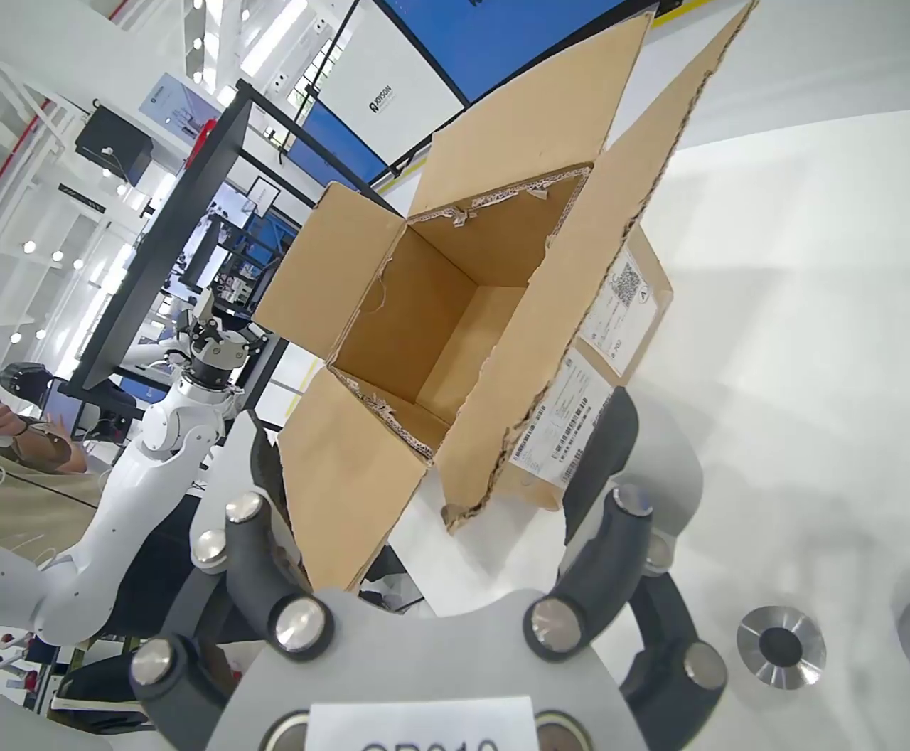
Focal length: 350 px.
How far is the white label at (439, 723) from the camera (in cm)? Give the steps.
Actual size ≈ 3.5 cm
Edges: (308, 723), (534, 723)
Apparent size = 534 - 308 = 226 px
Depth = focal length * actual size / apparent size = 350 * 3.5 / 226 = 5.4 cm
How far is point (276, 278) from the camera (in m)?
0.46
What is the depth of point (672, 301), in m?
0.30
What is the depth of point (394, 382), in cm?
51.4
